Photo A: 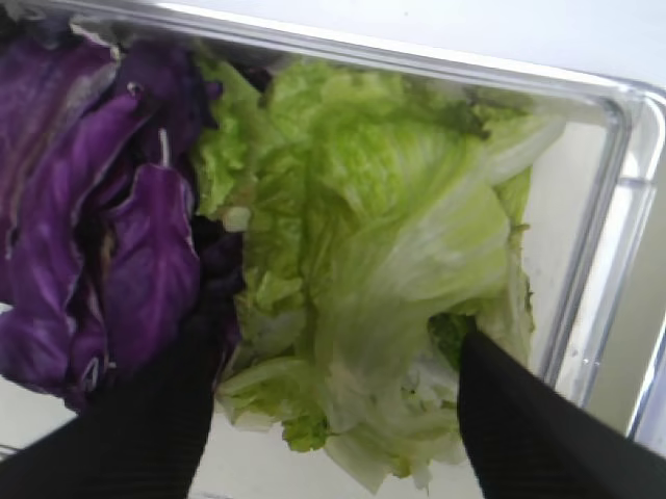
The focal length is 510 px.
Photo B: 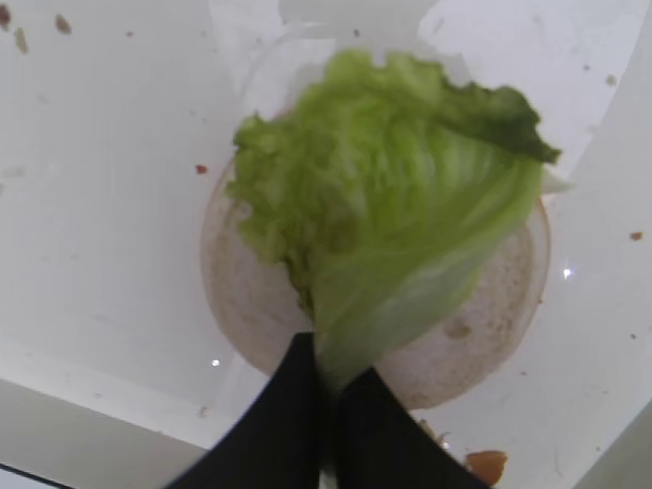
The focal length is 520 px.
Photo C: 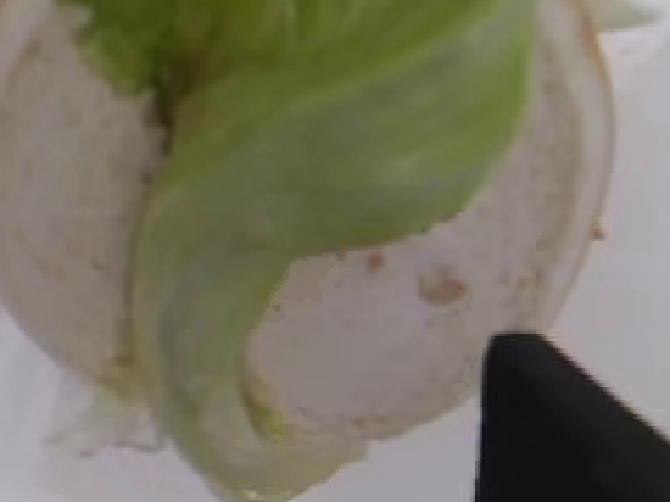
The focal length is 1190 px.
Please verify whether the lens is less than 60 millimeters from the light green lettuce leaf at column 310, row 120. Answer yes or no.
No.
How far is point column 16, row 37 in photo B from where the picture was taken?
It's 134 millimeters away.
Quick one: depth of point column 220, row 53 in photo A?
Roughly 139 millimeters.
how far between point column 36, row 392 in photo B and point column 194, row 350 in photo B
Roughly 61 millimeters in a straight line.
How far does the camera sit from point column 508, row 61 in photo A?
144 millimeters.
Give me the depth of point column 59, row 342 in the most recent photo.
The camera is 187 millimeters from point column 59, row 342 in the most recent photo.
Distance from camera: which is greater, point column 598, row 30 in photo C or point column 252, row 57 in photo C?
Point column 598, row 30 in photo C is the farther one.
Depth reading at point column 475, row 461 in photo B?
It's 184 millimeters away.
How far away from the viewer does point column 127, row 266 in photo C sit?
178 millimeters.
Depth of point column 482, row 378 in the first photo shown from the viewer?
The camera is 95 millimeters from point column 482, row 378 in the first photo shown.
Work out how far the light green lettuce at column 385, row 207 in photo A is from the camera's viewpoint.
127 millimeters or so.
